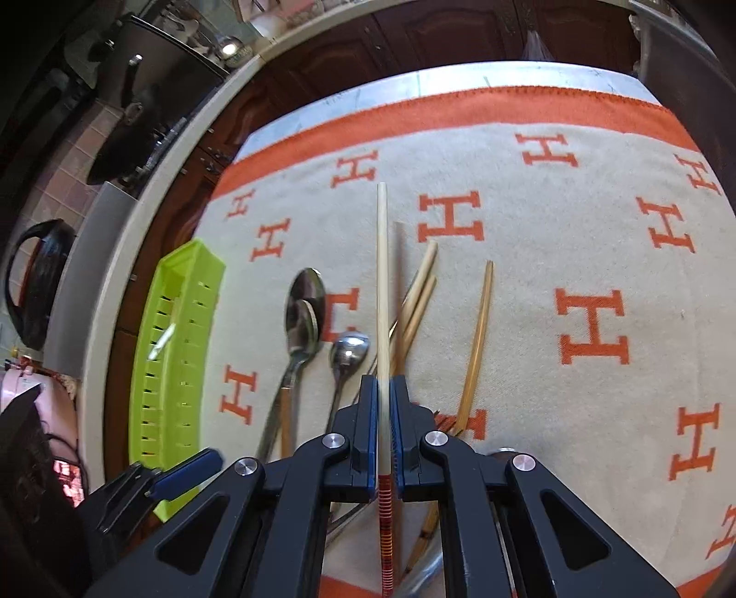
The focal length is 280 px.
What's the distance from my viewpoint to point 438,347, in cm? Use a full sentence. Measured from the camera, point 438,347 is 16.3 centimetres away.
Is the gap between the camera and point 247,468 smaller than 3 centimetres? No
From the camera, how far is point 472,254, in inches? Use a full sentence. In this image, the depth of point 472,254 is roughly 6.8 inches.
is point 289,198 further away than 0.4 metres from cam No
